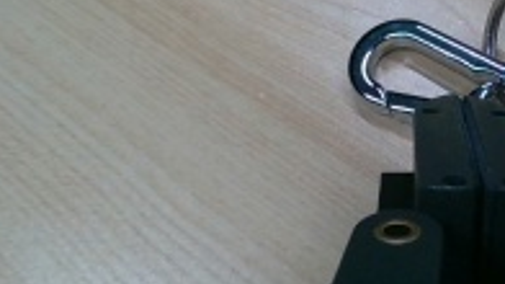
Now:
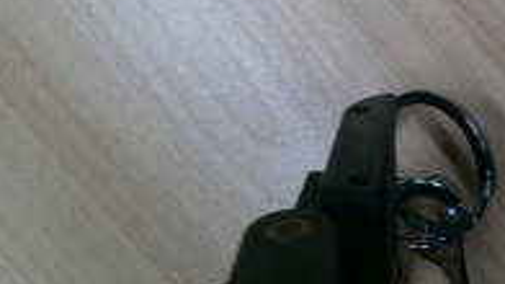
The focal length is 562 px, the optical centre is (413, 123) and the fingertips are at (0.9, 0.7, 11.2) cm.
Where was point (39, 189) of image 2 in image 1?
[130, 64]
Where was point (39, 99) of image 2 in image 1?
out of view
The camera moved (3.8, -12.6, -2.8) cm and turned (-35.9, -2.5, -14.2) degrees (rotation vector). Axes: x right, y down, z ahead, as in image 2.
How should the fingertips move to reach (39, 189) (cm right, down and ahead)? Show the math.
Match in image 1: (130, 64)
Lens distortion: small
Corrected for the turn = (130, 64) rotated by (35.9, 2.5, 14.2) degrees = (144, -476)
Shift in y = -476 - 189 = -665 px
Pixels from centre = -476 - 123 = -599 px
Depth = (focal length * move down - pixels from centre * move ahead) / shift = (562 * (-12.6) - (-599) * (-2.8)) / (-665) = (-7081.2 - 1677.2) / (-665) = -8758.4 / (-665) = 13.2 cm
Right of the camera = (x - centre x) * depth / focal length = (39 - 413) * 13.2 / 562 = -8.8 cm
Down from the camera = (y - centre y) * depth / focal length = (189 - 123) * 13.2 / 562 = 1.6 cm
From the fingertips = (right, down, depth) - fingertips = (-8.8, 1.6, 13.2) - (0.9, 0.7, 11.2) = (-9.7, 0.9, 2.0) cm
Between the fingers? no
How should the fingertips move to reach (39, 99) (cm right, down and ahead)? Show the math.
Match in image 1: out of view, so can't triangulate
Estimated depth ≈ 12.8 cm
Right of the camera = (x - centre x) * depth / focal length = (39 - 413) * 12.8 / 562 = -8.5 cm
Down from the camera = (y - centre y) * depth / focal length = (99 - 123) * 12.8 / 562 = -0.5 cm
From the fingertips = (right, down, depth) - fingertips = (-8.5, -0.5, 12.8) - (0.9, 0.7, 11.2) = (-9.4, -1.2, 1.6) cm
Between the fingers? no
